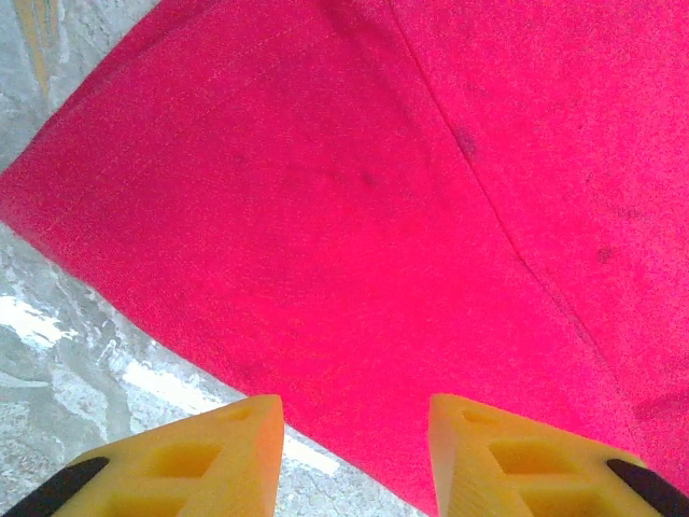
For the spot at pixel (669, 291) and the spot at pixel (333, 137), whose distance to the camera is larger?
the spot at pixel (669, 291)
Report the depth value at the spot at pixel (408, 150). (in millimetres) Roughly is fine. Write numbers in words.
one hundred sixty-one millimetres
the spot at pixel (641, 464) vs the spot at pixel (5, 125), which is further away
the spot at pixel (5, 125)
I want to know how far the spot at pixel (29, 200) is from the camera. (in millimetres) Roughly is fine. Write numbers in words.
one hundred twenty-seven millimetres
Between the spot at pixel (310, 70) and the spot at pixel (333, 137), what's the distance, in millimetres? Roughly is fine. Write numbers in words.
twenty-three millimetres
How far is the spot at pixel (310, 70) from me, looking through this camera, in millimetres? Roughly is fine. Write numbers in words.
one hundred forty-four millimetres
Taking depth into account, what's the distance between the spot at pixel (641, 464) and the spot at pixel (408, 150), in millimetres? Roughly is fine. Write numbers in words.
one hundred twenty-four millimetres
